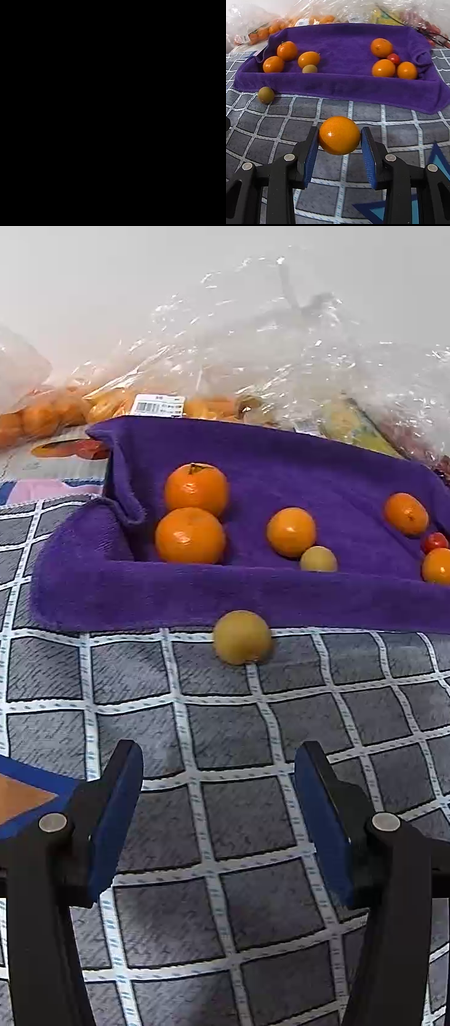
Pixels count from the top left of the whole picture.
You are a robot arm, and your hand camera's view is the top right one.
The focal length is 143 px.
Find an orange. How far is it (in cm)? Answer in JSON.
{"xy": [339, 135], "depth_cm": 10.7}
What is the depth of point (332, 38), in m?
0.329
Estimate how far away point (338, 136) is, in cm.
10.7
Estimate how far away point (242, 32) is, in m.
0.306
